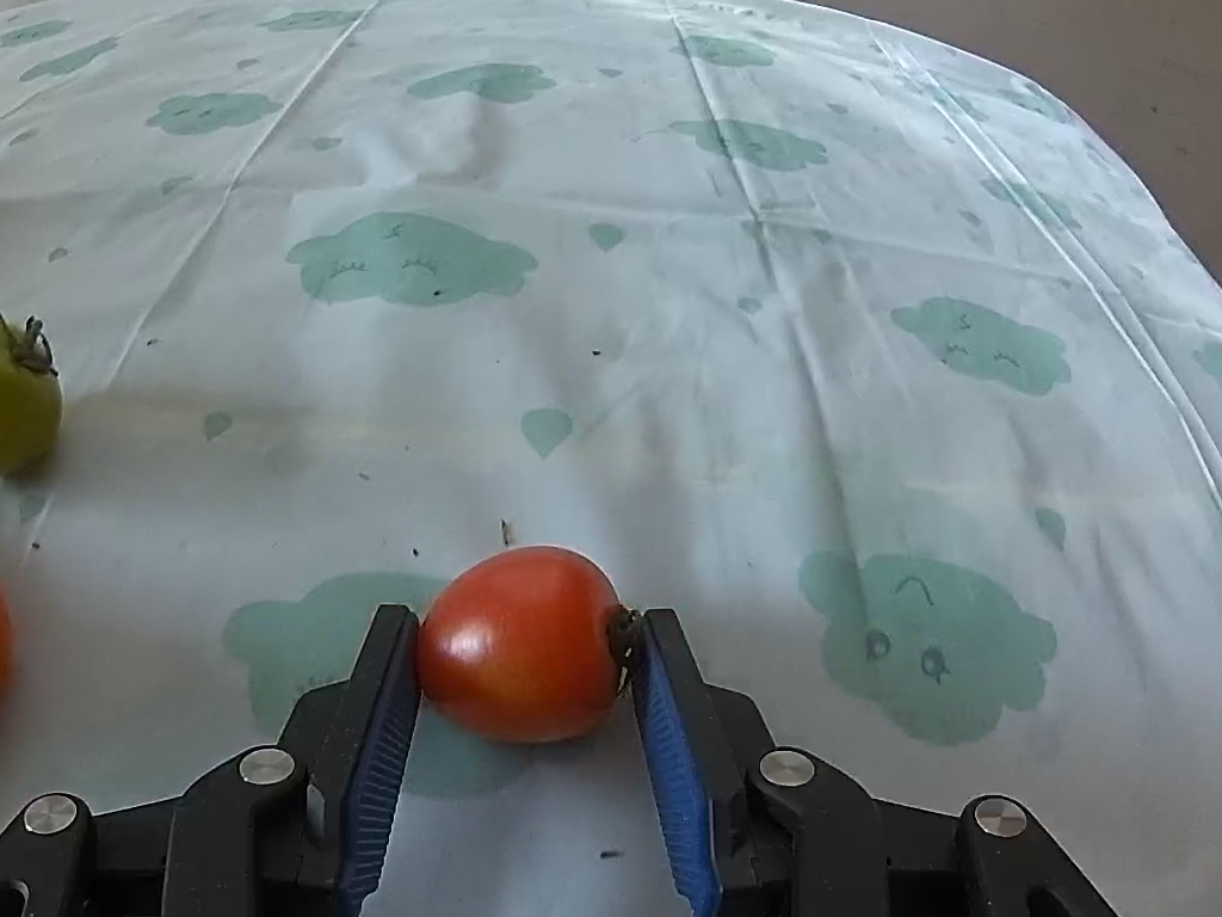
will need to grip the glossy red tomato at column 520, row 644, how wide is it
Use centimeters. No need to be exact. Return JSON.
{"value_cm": 3}
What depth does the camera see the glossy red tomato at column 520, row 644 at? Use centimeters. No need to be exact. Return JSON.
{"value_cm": 10}
